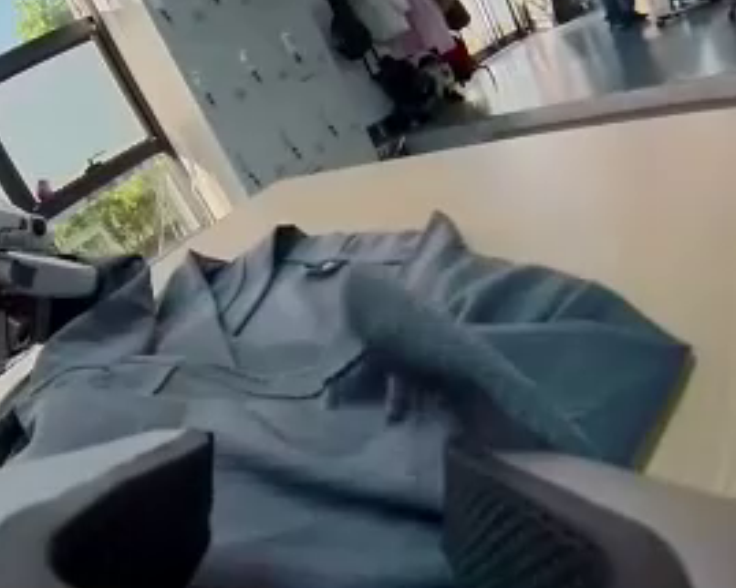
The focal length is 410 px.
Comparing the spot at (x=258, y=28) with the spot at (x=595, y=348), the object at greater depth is the spot at (x=258, y=28).
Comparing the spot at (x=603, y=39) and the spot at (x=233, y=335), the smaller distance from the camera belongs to the spot at (x=233, y=335).
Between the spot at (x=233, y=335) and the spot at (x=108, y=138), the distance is 2.4 meters.
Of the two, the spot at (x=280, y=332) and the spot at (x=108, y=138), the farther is the spot at (x=108, y=138).
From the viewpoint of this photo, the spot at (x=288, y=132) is 2.0 meters away.
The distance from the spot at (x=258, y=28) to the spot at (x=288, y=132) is 0.6 meters.
